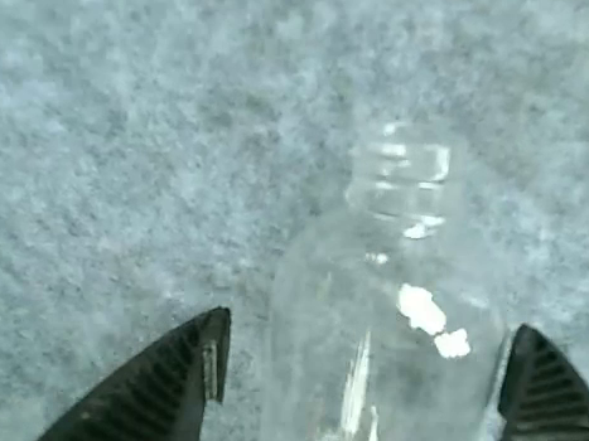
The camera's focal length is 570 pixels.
(1) Distance from camera: which is greater, point (x=524, y=4) or point (x=317, y=295)?
Solution: Point (x=317, y=295) is farther.
(2) Say whether point (x=415, y=170) is located less than 7 cm from the camera that shot this.
Solution: No
(3) Point (x=483, y=43) vs point (x=39, y=397): is the first one farther from the camera?
Solution: No
(4) How far away does point (x=242, y=306) sit from the point where this was shot? (Unit: cm) A rough figure will do.
Solution: That's 12 cm.
(5) Need depth of point (x=157, y=237) from the camera. (Unit: cm) A rough figure will do.
Solution: The camera is 12 cm from point (x=157, y=237).
